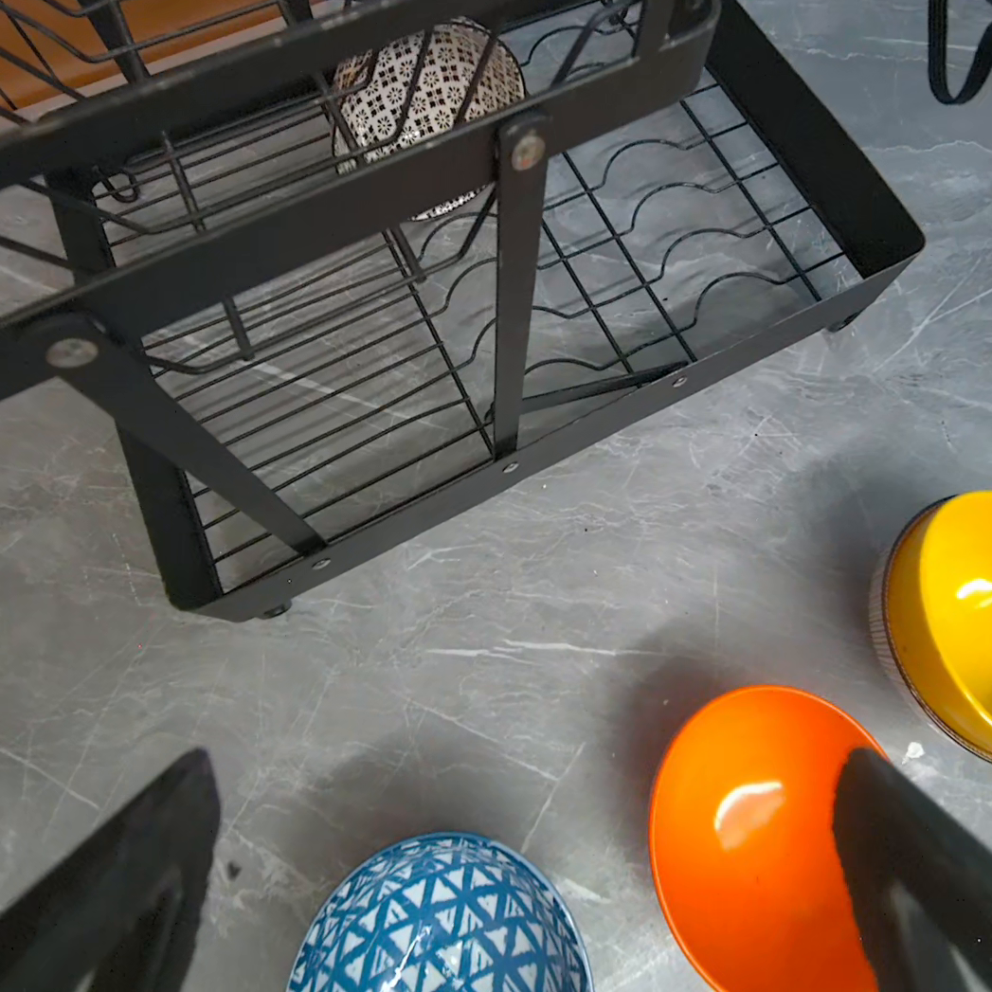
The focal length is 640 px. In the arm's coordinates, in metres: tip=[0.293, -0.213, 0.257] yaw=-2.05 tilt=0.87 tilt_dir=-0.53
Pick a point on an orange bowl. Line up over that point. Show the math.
Orange bowl: at (752, 891)
Going straight down, the gripper lands at: (507, 731)
Offset right in the image ≈ 0.110 m
Offset up in the image ≈ -0.061 m
Image right, in the arm's axes = (cos(yaw), sin(yaw)) = (cos(-2.05), sin(-2.05)) = (-0.461, -0.887)
Image up, in the arm's axes = (-sin(yaw), cos(yaw)) = (0.887, -0.461)
Move = offset right * image right + offset up * image up = 0.110 * (-0.461, -0.887) + (-0.061) * (0.887, -0.461) = (-0.105, -0.069) m
Goal = tip + move = (0.293, -0.213) + (-0.105, -0.069) = (0.188, -0.282) m
Distance to move = sqrt((-0.105)^2 + (-0.069)^2) = 0.126 m
Lined up before moving (within 0.02 m)? 0.126 >= 0.02, so no
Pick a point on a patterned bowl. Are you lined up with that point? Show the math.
Patterned bowl: at (442, 922)
Going straight down, the gripper lands at: (507, 731)
Offset right in the image ≈ -0.028 m
Offset up in the image ≈ -0.072 m
Image right, in the arm's axes = (cos(yaw), sin(yaw)) = (cos(-2.05), sin(-2.05)) = (-0.461, -0.887)
Image up, in the arm's axes = (-sin(yaw), cos(yaw)) = (0.887, -0.461)
Move = offset right * image right + offset up * image up = -0.028 * (-0.461, -0.887) + (-0.072) * (0.887, -0.461) = (-0.051, 0.058) m
Goal = tip + move = (0.293, -0.213) + (-0.051, 0.058) = (0.242, -0.155) m
Distance to move = sqrt((-0.051)^2 + 0.058^2) = 0.077 m
Lined up (within 0.02 m)? 0.077 >= 0.02, so no
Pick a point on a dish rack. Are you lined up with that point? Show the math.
Dish rack: at (7, 156)
Going straight down, the gripper lands at: (507, 731)
Offset right in the image ≈ -0.077 m
Offset up in the image ≈ 0.078 m
Image right, in the arm's axes = (cos(yaw), sin(yaw)) = (cos(-2.05), sin(-2.05)) = (-0.461, -0.887)
Image up, in the arm's axes = (-sin(yaw), cos(yaw)) = (0.887, -0.461)
Move = offset right * image right + offset up * image up = -0.077 * (-0.461, -0.887) + 0.078 * (0.887, -0.461) = (0.105, 0.032) m
Goal = tip + move = (0.293, -0.213) + (0.105, 0.032) = (0.398, -0.181) m
Distance to move = sqrt(0.105^2 + 0.032^2) = 0.110 m
Lined up (within 0.02 m)? 0.110 >= 0.02, so no
